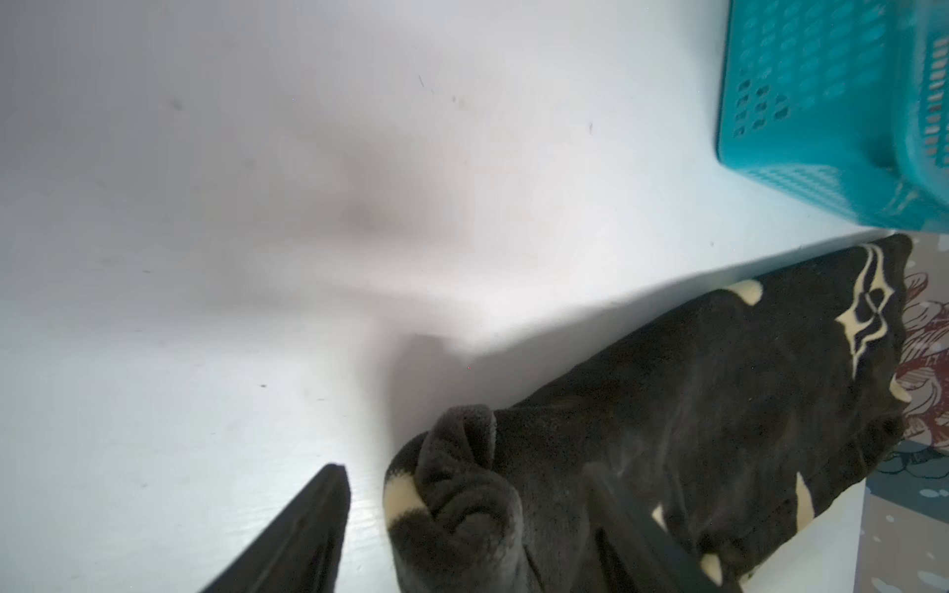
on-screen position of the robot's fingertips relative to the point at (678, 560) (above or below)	above
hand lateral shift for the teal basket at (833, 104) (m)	right 0.21
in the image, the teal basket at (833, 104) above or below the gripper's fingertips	above
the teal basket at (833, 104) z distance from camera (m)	0.19
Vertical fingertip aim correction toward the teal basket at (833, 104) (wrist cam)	up
